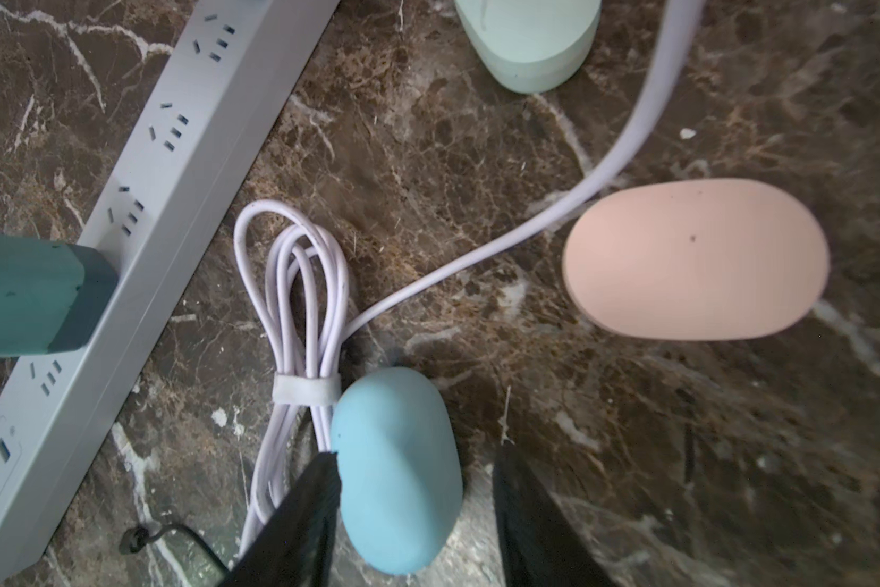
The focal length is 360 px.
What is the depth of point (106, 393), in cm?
18.2
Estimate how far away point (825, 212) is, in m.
0.106
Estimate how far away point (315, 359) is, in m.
0.138
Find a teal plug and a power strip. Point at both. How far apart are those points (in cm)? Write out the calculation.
Teal plug: at (10, 295), depth ≈ 13.1 cm
Power strip: at (247, 40), depth ≈ 15.1 cm
Offset in the image plane ≈ 12.7 cm
Depth offset = 15.1 − 13.1 = 2.0 cm
Straight-line distance = √(offset in the image plane² + depth offset²) = √(12.7² + 2.0²) = 12.9 cm
